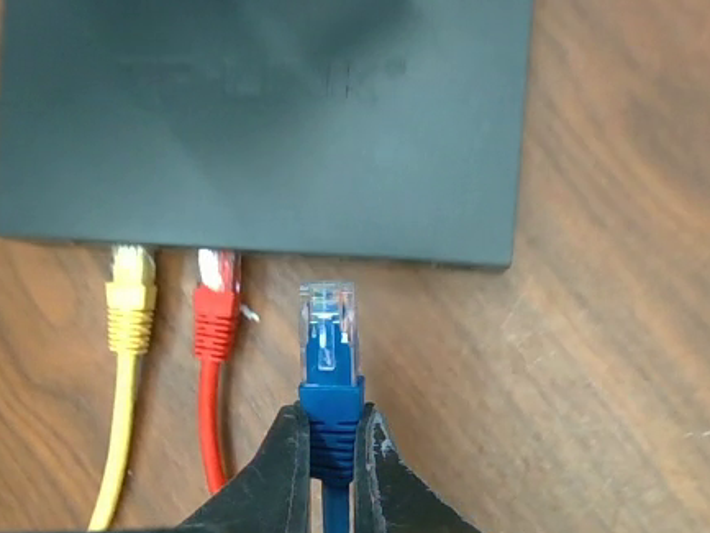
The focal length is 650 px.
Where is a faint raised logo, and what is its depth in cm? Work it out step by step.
Location: (251, 81)
Edges: (128, 81), (395, 81)
Span in the image = 395 - 128 = 267 px
Physical span: about 7.9 cm
Distance from the camera = focal length * physical span / span in the image = 650 * 7.9 / 267 = 19.2 cm
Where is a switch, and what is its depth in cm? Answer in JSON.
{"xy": [266, 38], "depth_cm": 18.4}
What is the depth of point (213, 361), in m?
0.201
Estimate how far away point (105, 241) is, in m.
0.195
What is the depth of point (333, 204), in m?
0.182
